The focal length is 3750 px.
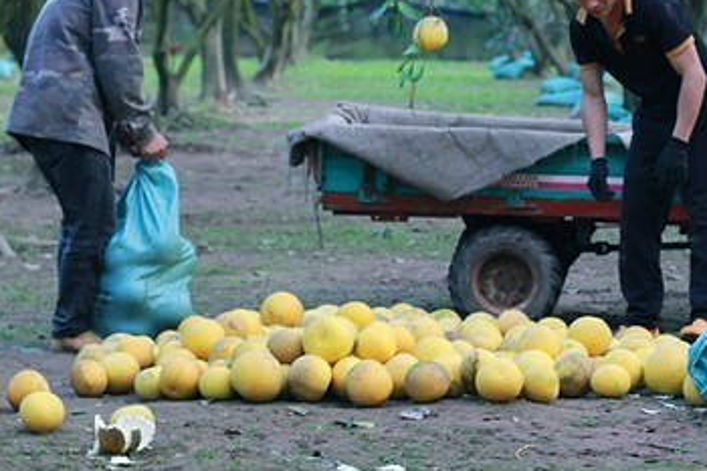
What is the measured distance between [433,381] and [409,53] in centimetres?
156

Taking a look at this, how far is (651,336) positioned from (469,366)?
1.76m

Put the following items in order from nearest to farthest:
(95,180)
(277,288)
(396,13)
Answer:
(396,13) → (95,180) → (277,288)

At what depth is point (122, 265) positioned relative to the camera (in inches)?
656

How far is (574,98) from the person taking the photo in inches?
2335

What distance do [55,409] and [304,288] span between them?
27.8 feet

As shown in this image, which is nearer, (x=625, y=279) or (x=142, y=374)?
(x=142, y=374)

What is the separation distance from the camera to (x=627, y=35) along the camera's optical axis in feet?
52.2

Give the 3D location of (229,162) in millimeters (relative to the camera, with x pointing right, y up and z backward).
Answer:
(-1314, 770, -39725)

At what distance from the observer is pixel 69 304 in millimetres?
16697

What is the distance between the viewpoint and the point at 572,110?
56.6m

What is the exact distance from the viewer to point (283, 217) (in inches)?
1161

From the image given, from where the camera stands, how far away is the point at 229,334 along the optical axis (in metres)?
15.4

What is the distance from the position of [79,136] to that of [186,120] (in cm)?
3045

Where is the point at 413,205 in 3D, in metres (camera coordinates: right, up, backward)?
(0.30, 0.15, -18.73)

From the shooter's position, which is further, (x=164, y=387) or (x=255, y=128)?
(x=255, y=128)

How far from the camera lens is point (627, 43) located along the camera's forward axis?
52.4 feet

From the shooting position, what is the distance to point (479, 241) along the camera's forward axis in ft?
61.0

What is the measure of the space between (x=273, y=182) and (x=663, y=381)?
20923mm

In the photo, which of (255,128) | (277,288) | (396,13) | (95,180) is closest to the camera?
(396,13)

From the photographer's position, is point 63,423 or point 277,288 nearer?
point 63,423

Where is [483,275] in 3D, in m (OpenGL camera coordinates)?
(0.65, -0.20, -18.71)

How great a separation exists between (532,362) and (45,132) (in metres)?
3.08
